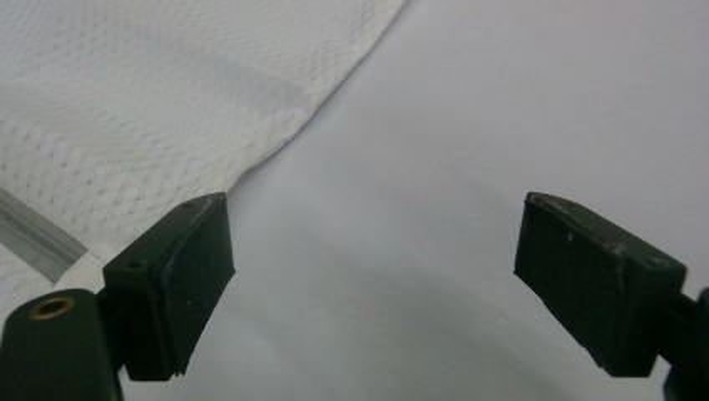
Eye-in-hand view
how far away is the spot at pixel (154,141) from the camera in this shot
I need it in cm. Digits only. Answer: 15.9
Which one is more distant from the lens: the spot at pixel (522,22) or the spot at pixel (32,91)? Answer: spot at pixel (522,22)
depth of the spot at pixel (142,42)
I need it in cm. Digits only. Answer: 19.1
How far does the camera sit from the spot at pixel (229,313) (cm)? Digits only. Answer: 12.3
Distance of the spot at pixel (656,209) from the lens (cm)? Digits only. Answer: 14.4
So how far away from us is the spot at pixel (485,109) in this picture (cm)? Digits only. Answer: 17.1
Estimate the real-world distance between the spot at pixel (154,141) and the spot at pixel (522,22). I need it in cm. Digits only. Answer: 20.3
